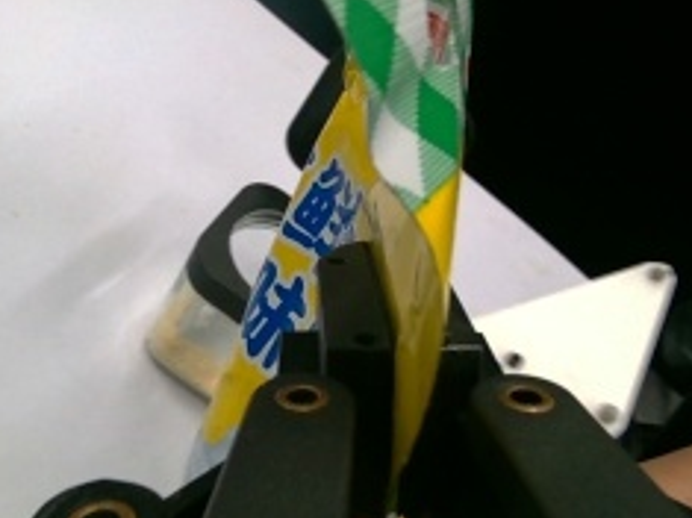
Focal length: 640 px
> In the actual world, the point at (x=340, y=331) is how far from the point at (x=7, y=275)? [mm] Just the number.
272
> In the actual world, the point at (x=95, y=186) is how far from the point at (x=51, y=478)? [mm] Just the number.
170
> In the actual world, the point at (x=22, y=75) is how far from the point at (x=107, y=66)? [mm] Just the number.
59
